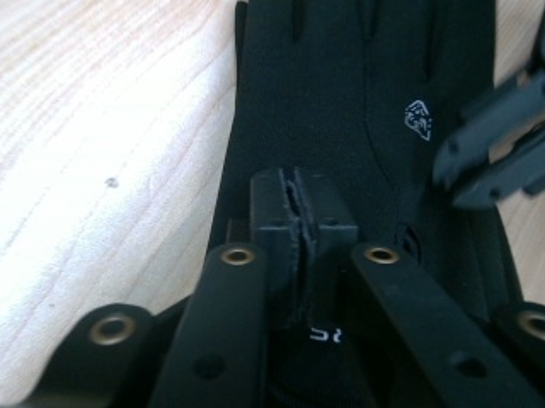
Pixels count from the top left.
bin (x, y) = Not found
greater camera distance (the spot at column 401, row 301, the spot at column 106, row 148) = The spot at column 106, row 148
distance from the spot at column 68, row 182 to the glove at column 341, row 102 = 93 millimeters
